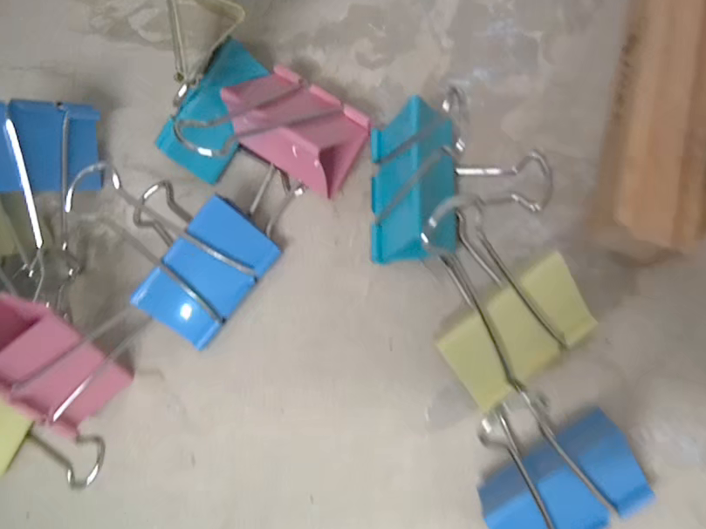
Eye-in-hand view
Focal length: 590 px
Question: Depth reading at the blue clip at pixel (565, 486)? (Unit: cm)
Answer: 17.9

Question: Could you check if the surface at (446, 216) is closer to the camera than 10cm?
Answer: No

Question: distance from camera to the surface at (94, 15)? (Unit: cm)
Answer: 32.2

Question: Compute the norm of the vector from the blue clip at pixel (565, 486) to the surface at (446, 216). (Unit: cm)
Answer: 10.1

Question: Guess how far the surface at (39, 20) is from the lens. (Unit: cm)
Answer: 33.3

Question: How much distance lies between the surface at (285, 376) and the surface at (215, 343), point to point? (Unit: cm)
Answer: 3.5

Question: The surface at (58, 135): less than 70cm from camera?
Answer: Yes

